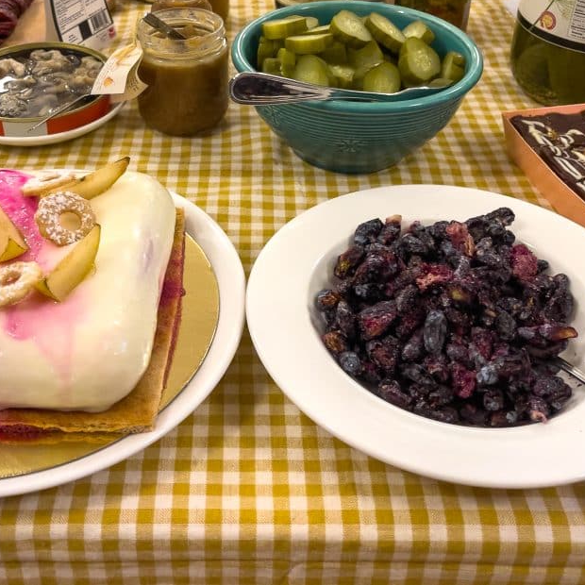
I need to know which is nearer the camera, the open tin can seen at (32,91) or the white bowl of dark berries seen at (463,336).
In the comparison between the open tin can seen at (32,91) and the white bowl of dark berries seen at (463,336), the closer to the camera is the white bowl of dark berries.
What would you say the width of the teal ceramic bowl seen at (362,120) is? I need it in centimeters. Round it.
The width of the teal ceramic bowl seen at (362,120) is 19 cm.
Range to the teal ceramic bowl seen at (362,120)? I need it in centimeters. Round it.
The depth of the teal ceramic bowl seen at (362,120) is 80 cm.
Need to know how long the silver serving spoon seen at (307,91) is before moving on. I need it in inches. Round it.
Measured end to end, the silver serving spoon seen at (307,91) is approximately 7 in.
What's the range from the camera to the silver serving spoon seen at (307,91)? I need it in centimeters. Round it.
The camera sees the silver serving spoon seen at (307,91) at a depth of 79 cm.
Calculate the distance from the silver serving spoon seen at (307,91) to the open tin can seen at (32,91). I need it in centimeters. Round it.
From the silver serving spoon seen at (307,91) to the open tin can seen at (32,91) it is 32 cm.
